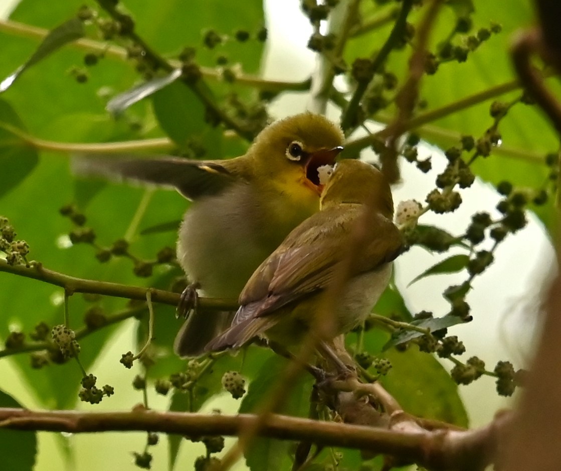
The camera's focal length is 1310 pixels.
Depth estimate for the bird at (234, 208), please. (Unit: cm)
Around 50.3cm
